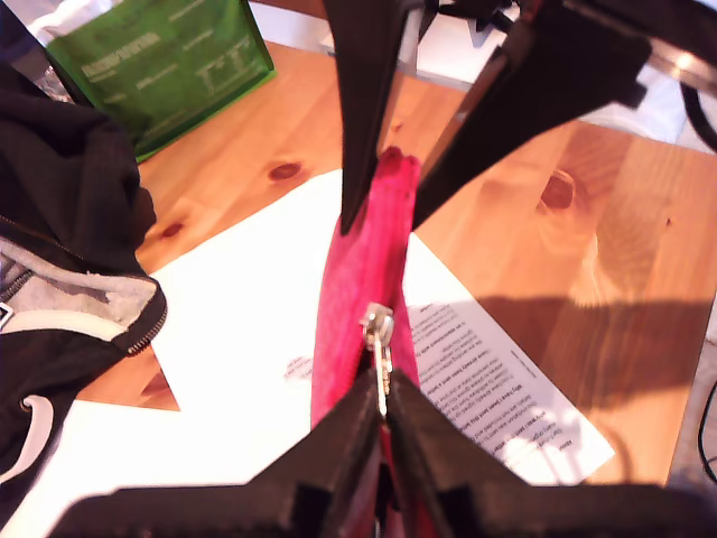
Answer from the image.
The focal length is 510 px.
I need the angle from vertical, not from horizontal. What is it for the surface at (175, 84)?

approximately 1°

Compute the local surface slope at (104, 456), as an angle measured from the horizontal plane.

approximately 0°

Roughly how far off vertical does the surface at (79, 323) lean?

approximately 77°

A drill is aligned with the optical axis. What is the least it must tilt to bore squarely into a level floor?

approximately 34°

